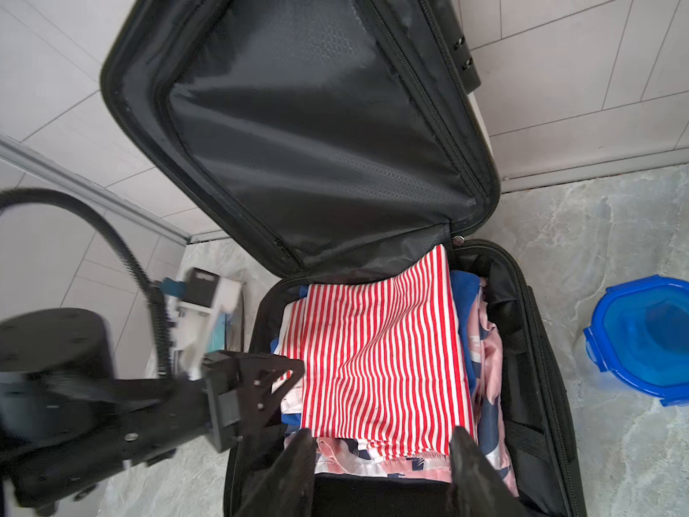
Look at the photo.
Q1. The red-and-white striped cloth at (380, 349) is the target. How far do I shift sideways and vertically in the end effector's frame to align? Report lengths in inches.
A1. 0.3 to the right, then 5.8 down

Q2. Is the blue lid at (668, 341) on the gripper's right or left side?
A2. right

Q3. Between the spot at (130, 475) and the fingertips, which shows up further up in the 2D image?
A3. The fingertips

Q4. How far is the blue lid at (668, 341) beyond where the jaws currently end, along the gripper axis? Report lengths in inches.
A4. 4.3

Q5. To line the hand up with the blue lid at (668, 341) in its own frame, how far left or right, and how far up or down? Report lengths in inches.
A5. 8.8 to the right, then 2.0 down

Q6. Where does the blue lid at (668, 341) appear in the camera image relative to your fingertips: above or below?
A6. Above

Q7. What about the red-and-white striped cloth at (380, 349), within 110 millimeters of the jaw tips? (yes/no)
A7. No

